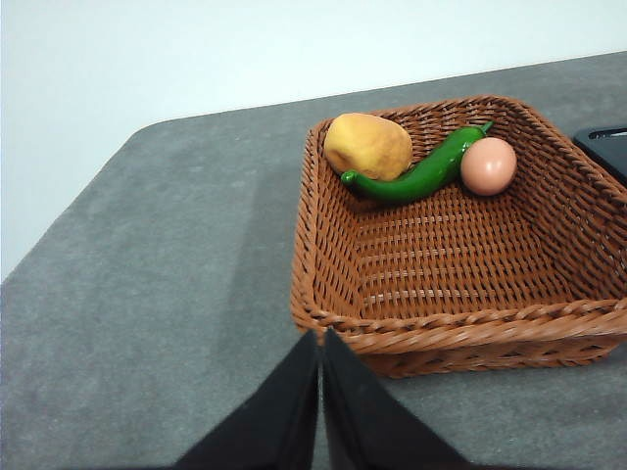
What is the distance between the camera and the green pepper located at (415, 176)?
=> I'd estimate 374 millimeters.
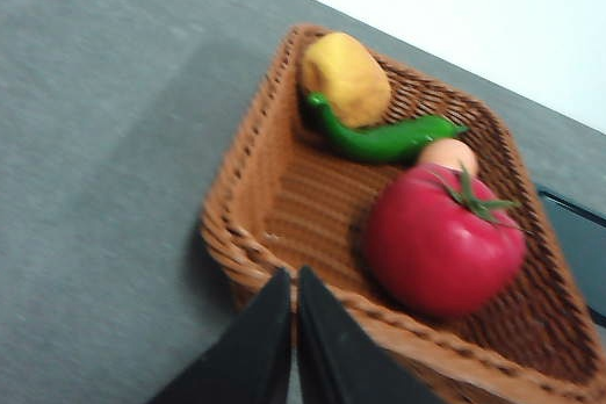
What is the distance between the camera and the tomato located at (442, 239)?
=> I'd estimate 252 millimeters.
